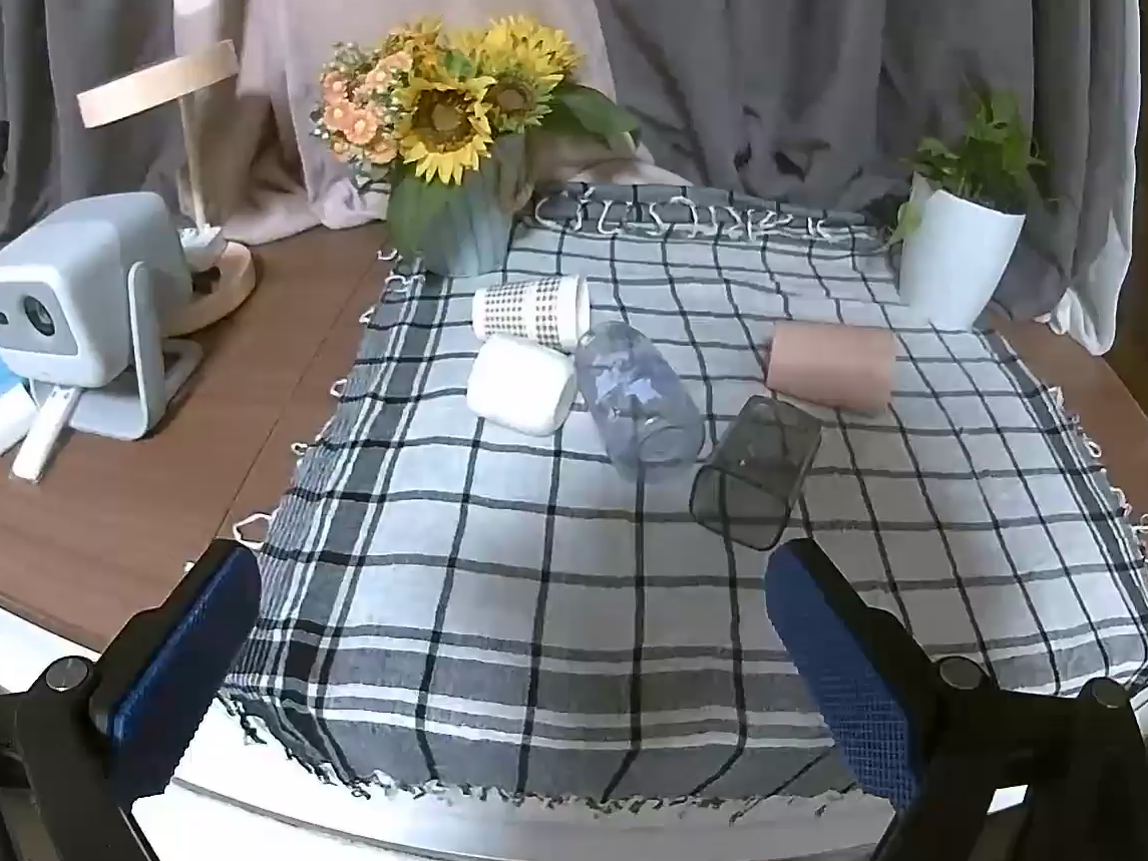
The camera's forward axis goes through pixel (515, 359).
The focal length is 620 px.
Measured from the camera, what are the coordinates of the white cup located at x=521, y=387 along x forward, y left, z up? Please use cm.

(44.3, -0.7, -1.3)

